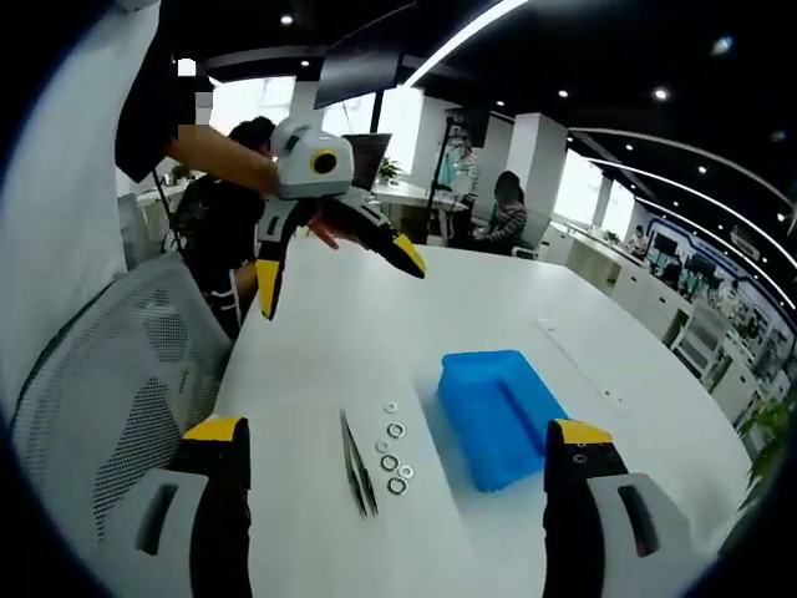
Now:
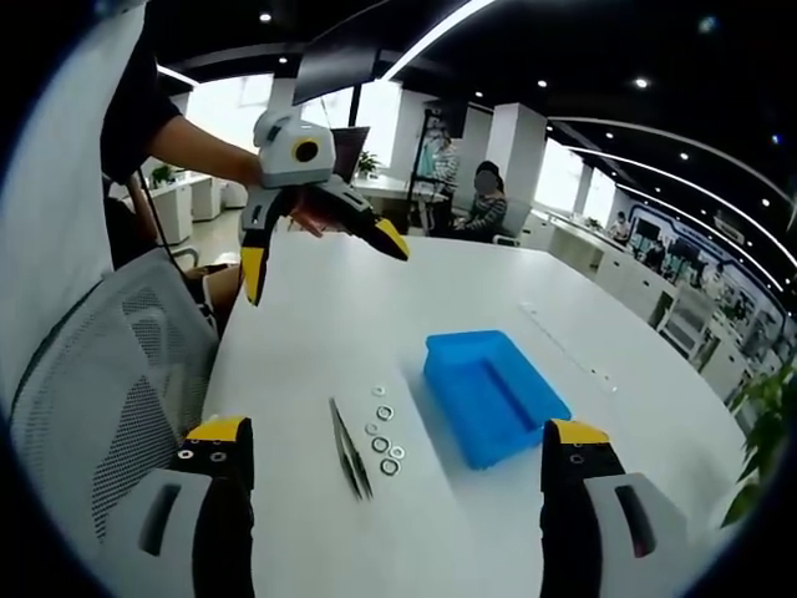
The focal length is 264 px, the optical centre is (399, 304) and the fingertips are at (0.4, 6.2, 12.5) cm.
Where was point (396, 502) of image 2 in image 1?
[402, 521]
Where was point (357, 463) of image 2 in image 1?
[365, 480]
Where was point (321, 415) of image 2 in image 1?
[331, 427]
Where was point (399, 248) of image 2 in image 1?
[416, 265]
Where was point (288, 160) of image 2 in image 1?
[306, 171]
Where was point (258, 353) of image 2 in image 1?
[270, 362]
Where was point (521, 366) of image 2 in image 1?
[535, 387]
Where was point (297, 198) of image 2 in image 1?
[314, 209]
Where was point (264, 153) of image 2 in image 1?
[282, 163]
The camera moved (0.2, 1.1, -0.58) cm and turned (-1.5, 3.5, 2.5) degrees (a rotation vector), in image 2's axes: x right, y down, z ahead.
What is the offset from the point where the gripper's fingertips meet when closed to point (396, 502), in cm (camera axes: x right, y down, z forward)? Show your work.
Same point in image 1: (402, 521)
Lens distortion: too large to triangulate
Estimated depth ≈ 18.3 cm
Right of the camera ≈ -0.3 cm
Down from the camera ≈ 17.4 cm
Offset = (right, down, depth) − fingertips = (-0.3, 17.4, 18.3) − (0.4, 6.2, 12.5) = (-0.7, 11.2, 5.8) cm
Between the fingers? no
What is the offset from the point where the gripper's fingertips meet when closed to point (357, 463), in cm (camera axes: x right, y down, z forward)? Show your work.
Same point in image 1: (365, 480)
Lens distortion: too large to triangulate
Estimated depth ≈ 21.3 cm
Right of the camera ≈ -3.9 cm
Down from the camera ≈ 15.0 cm
Offset = (right, down, depth) − fingertips = (-3.9, 15.0, 21.3) − (0.4, 6.2, 12.5) = (-4.3, 8.8, 8.8) cm
Between the fingers? no
